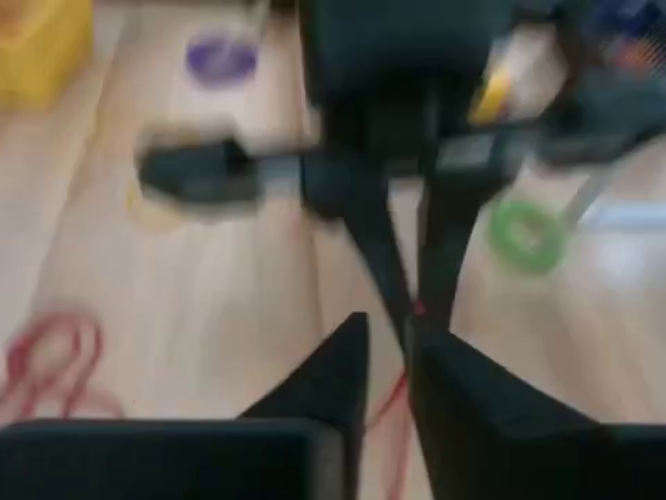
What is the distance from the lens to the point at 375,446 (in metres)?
0.20

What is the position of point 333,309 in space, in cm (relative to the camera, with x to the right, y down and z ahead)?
(0.1, 3.1, 23.5)

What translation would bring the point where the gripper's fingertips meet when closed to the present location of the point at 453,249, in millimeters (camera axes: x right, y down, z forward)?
(26, -19, 45)

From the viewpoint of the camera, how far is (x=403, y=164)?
0.15 meters

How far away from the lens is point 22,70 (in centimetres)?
27.0

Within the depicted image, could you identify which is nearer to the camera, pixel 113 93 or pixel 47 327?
pixel 47 327

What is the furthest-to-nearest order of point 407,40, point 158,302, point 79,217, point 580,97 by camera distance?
point 79,217, point 158,302, point 580,97, point 407,40

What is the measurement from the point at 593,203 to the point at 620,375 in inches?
4.98

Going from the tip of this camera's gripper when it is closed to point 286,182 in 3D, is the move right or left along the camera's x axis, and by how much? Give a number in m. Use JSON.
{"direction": "left", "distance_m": 0.032}

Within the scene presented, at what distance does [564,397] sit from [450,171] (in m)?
0.15

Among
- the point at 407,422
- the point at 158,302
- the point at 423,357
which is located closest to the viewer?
the point at 423,357

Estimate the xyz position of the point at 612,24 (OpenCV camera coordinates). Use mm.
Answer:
(260, -210, 406)

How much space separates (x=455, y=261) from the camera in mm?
154

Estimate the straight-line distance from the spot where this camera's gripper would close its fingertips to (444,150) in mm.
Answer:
73

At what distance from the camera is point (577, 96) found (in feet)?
0.46

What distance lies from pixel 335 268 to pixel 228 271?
0.06 meters

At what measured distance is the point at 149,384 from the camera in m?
0.20

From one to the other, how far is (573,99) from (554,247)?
0.15 m

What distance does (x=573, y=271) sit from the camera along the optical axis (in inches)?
10.52

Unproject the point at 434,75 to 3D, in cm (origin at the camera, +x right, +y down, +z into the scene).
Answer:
(3.0, -5.1, 13.2)

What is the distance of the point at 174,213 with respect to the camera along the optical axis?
26.0 cm

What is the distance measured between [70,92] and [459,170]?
286 millimetres

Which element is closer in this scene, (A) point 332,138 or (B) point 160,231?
(A) point 332,138

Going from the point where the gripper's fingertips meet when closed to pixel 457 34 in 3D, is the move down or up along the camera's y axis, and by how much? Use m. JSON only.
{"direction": "up", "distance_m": 0.074}

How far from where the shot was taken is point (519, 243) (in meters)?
0.27

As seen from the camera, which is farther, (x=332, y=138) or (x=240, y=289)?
(x=240, y=289)

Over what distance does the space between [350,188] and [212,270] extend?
0.12 meters
